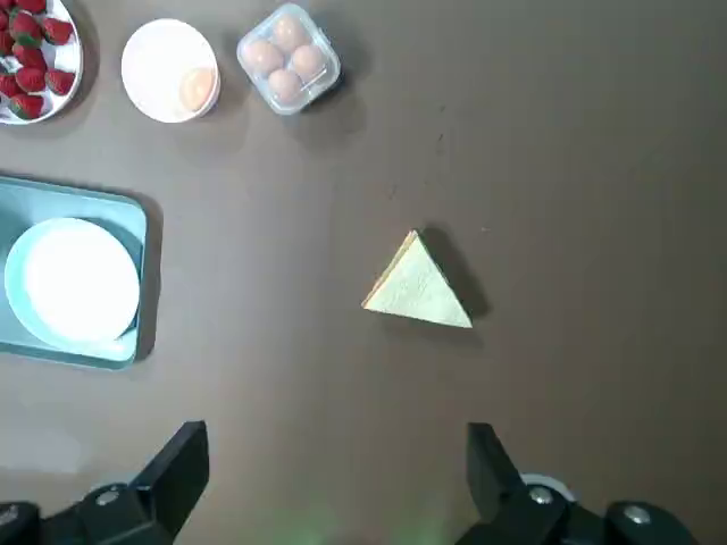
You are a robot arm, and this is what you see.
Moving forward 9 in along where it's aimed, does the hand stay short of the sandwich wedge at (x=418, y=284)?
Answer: Yes
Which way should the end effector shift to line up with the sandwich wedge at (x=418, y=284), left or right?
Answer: Right
